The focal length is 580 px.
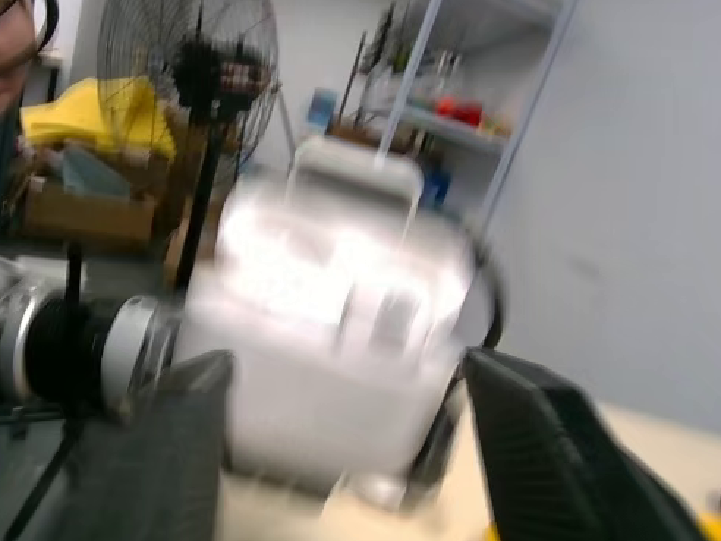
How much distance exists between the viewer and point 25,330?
0.917 ft

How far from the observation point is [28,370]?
284 millimetres

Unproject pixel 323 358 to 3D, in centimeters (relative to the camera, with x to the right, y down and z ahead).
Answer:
(-0.8, 1.9, 12.5)

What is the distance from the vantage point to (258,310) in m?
0.13

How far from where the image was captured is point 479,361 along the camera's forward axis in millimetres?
97

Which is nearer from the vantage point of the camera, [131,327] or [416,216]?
[416,216]

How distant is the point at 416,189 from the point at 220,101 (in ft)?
3.51

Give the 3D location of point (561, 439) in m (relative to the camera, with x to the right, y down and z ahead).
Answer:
(0.024, 0.020, 0.070)

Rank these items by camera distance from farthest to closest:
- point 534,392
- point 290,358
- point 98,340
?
point 98,340 → point 290,358 → point 534,392

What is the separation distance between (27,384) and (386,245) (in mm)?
229

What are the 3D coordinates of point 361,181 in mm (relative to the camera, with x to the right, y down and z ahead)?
(0, -26, 169)

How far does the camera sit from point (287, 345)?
123mm

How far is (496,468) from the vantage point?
0.286ft

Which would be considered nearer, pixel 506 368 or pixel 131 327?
pixel 506 368

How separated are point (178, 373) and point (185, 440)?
0.02 metres

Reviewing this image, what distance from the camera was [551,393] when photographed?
0.08 metres

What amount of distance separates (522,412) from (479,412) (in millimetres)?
18

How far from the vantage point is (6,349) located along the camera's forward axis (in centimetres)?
27.7

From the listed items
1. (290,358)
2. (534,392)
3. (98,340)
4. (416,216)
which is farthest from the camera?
(98,340)

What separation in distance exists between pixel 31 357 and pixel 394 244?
0.22 m

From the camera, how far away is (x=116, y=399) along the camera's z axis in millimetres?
283
